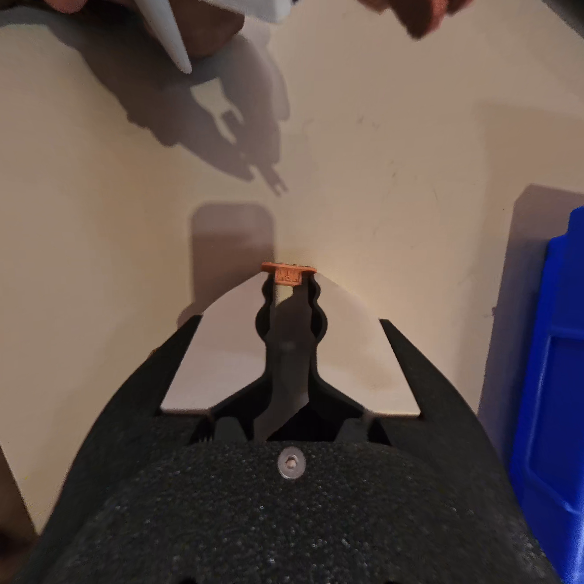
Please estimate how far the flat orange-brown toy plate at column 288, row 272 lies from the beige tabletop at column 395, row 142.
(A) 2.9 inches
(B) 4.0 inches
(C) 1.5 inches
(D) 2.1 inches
(B) 4.0 inches
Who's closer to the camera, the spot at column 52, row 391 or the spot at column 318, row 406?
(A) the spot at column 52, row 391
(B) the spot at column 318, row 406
(B) the spot at column 318, row 406
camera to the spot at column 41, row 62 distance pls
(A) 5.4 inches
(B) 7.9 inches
(A) 5.4 inches
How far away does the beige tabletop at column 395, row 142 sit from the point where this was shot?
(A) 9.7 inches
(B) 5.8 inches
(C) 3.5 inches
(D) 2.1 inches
(B) 5.8 inches
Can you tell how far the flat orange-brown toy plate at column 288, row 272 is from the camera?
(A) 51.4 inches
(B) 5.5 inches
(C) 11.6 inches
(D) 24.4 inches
(B) 5.5 inches
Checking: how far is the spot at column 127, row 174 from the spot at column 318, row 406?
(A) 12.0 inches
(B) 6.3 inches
(B) 6.3 inches
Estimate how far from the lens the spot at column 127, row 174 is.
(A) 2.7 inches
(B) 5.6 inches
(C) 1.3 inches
(B) 5.6 inches
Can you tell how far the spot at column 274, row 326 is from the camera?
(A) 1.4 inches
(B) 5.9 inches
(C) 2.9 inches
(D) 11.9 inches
(B) 5.9 inches
